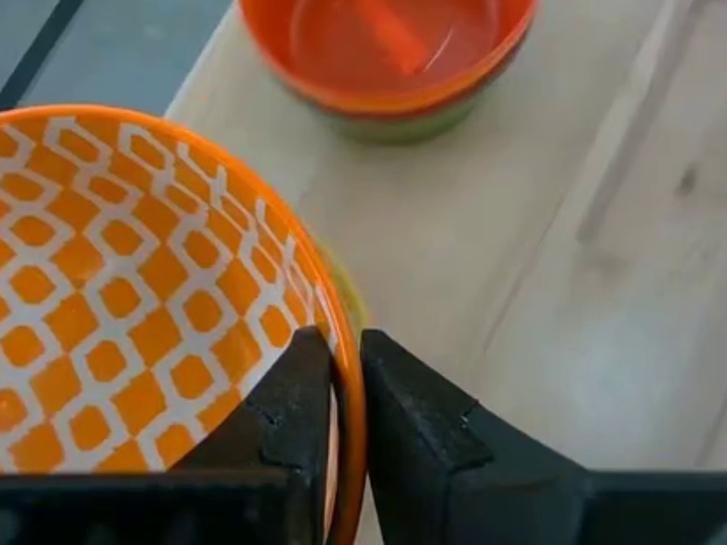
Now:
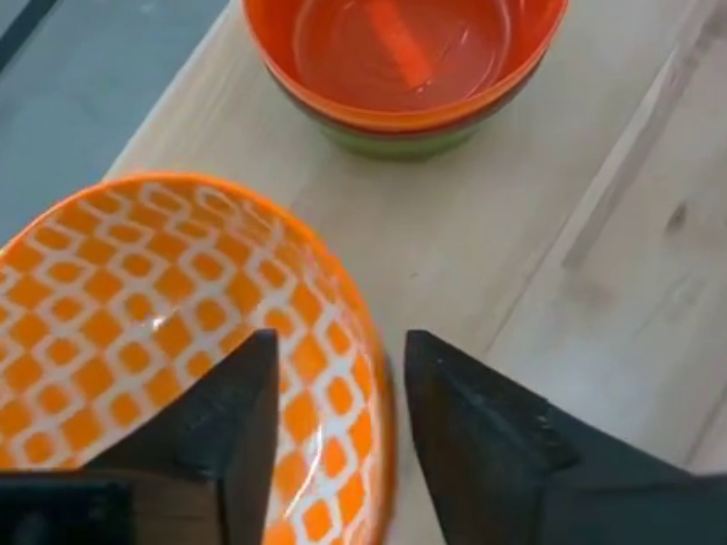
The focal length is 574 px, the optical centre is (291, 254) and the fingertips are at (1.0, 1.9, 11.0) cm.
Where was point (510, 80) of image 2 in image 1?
[499, 52]
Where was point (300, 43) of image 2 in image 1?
[297, 38]
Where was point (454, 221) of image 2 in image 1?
[458, 198]
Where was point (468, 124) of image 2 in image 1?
[462, 101]
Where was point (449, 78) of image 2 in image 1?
[442, 60]
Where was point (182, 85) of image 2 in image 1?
[191, 88]
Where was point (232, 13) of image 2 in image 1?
[229, 19]
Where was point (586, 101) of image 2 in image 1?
[578, 69]
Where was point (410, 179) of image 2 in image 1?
[412, 161]
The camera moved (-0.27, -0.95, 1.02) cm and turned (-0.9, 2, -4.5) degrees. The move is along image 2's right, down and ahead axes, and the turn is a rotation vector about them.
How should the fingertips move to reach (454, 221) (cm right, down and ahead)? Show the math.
In image 1: (458, 198)
Lens distortion: small
Corrected for the turn = (458, 198) rotated by (0.9, -2, 4.5) degrees = (441, 202)
Shift in y = 202 - 221 = -19 px
Pixels from centre = 202 - 254 = -52 px
Depth = (focal length * move down - pixels from centre * move ahead) / shift = (574 * (-0.95) - (-52) * 1.02) / (-19) = (-545.3 - (-53.04)) / (-19) = -492.26 / (-19) = 25.9 cm
Right of the camera = (x - centre x) * depth / focal length = (454 - 291) * 25.9 / 574 = 7.4 cm
Down from the camera = (y - centre y) * depth / focal length = (221 - 254) * 25.9 / 574 = -1.5 cm
Offset = (right, down, depth) - fingertips = (7.4, -1.5, 25.9) - (1.0, 1.9, 11.0) = (6.4, -3.4, 14.9) cm
Between the fingers? no
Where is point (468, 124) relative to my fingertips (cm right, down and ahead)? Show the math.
In image 1: (462, 101)
Lens distortion: small
Corrected for the turn = (462, 101) rotated by (0.9, -2, 4.5) degrees = (453, 106)
Shift in y = 106 - 124 = -18 px
Pixels from centre = 106 - 254 = -148 px
Depth = (focal length * move down - pixels from centre * move ahead) / shift = (574 * (-0.95) - (-148) * 1.02) / (-18) = (-545.3 - (-150.96)) / (-18) = -394.34 / (-18) = 21.9 cm
Right of the camera = (x - centre x) * depth / focal length = (468 - 291) * 21.9 / 574 = 6.8 cm
Down from the camera = (y - centre y) * depth / focal length = (124 - 254) * 21.9 / 574 = -5.0 cm
Offset = (right, down, depth) - fingertips = (6.8, -5.0, 21.9) - (1.0, 1.9, 11.0) = (5.8, -6.9, 10.9) cm
Between the fingers? no
